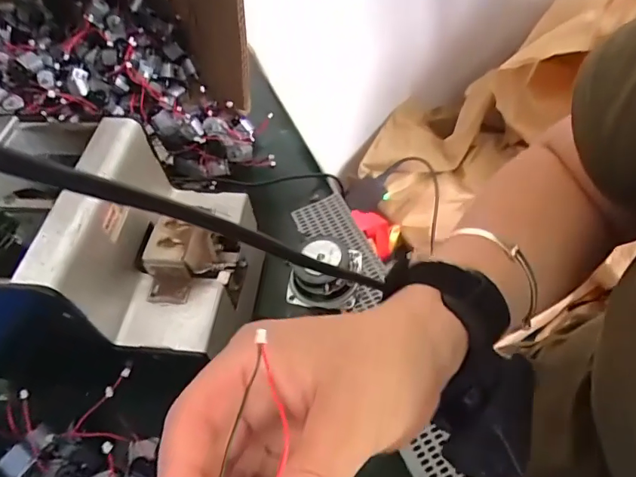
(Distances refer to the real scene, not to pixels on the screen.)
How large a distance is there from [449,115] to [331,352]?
0.979 m

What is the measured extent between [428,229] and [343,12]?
50.0 cm

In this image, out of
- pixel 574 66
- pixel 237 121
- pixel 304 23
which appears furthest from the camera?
pixel 304 23

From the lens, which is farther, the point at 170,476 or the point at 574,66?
the point at 574,66

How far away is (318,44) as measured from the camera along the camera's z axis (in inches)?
46.67

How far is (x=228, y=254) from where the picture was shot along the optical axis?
317 millimetres

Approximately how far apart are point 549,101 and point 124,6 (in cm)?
66.1

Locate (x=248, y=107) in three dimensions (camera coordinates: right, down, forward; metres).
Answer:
(-0.071, -0.135, 0.490)

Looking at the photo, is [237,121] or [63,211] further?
[237,121]

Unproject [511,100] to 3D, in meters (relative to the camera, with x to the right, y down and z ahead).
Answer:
(0.330, -0.235, 0.810)

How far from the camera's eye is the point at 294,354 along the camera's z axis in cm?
16.6

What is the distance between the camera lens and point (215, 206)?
1.089 ft

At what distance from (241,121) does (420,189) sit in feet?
1.783

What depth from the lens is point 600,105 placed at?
0.825ft

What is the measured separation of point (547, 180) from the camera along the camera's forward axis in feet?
0.939

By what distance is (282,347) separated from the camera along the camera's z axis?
0.166 metres

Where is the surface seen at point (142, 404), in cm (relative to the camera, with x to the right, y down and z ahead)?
(-12.3, 11.7, 33.5)

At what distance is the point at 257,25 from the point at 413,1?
41.6 cm

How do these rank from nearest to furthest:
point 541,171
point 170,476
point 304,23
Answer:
point 170,476 < point 541,171 < point 304,23

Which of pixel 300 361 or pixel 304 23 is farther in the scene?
pixel 304 23

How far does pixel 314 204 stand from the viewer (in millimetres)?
433

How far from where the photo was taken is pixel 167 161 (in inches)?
17.95

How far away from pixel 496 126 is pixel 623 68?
820mm
